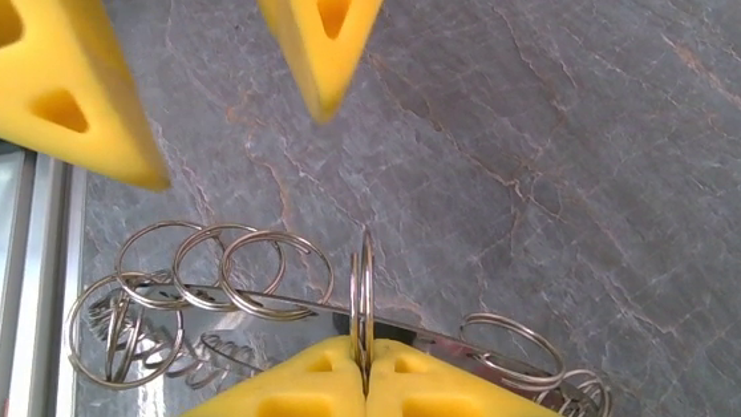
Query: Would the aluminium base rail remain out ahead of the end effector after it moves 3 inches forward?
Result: yes
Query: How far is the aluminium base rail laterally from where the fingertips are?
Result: About 8.1 inches left.
